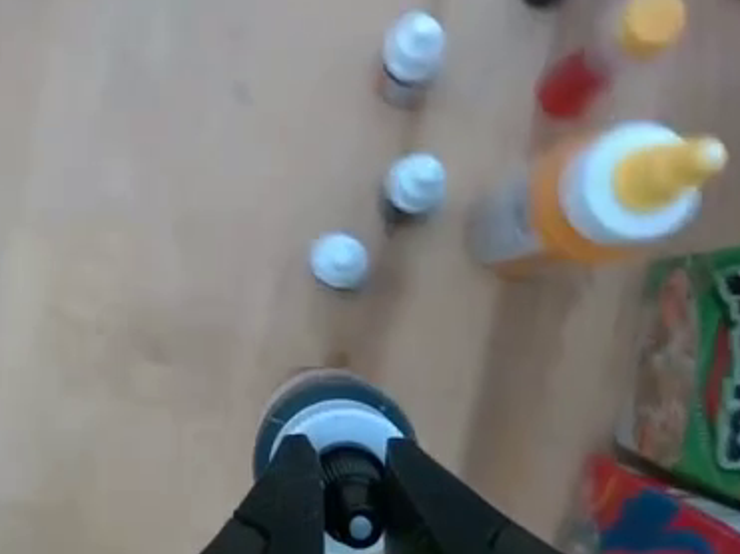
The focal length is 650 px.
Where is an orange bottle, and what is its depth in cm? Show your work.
Position in the image: (603, 196)
Endpoints: (580, 140), (615, 257)
Apparent span = √((615 − 580)² + (257 − 140)²) = 122 px
Physical span ≈ 3.0 cm
Depth = focal length × physical span / apparent span = 650 × 3.0 / 122 = 16.0 cm
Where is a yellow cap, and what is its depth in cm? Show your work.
Position in the image: (667, 170)
Endpoints: (614, 190), (724, 154)
Apparent span = √((724 − 614)² + (190 − 154)²) = 116 px
Physical span ≈ 2.5 cm
Depth = focal length × physical span / apparent span = 650 × 2.5 / 116 = 14.0 cm
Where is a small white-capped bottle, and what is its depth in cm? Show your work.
Position in the image: (413, 36)
Endpoints: (383, 57), (442, 61)
Apparent span = √((442 − 383)² + (61 − 57)²) = 59 px
Physical span ≈ 1.9 cm
Depth = focal length × physical span / apparent span = 650 × 1.9 / 59 = 20.9 cm
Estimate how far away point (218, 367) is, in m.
0.249
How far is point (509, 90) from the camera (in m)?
0.239
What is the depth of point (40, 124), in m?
0.243
